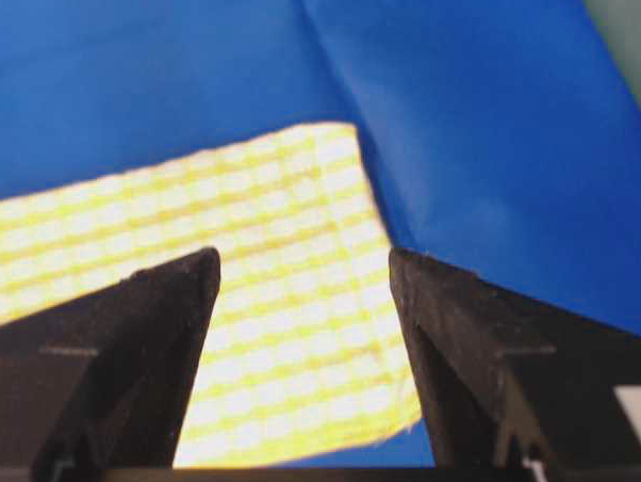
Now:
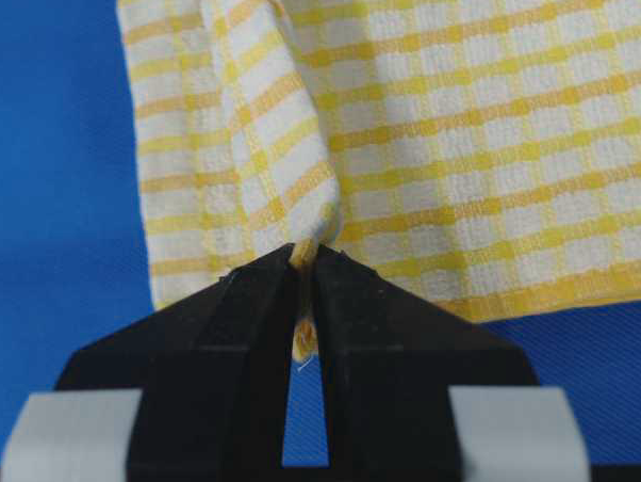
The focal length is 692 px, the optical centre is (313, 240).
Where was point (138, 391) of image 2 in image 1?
on the gripper
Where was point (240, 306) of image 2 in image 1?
on the gripper
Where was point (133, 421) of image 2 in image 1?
on the gripper
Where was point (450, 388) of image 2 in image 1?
on the gripper
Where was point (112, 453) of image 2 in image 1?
on the gripper
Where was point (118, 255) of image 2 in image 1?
out of view
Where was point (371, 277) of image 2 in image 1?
on the gripper
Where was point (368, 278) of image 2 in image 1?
on the gripper
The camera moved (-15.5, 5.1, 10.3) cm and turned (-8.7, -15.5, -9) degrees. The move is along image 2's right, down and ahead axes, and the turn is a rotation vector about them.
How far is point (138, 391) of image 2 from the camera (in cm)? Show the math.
In image 1: it moves with the camera, so can't triangulate
Depth: about 7.9 cm
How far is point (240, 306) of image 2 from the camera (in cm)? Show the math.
In image 1: it moves with the camera, so can't triangulate
Depth: about 10.6 cm
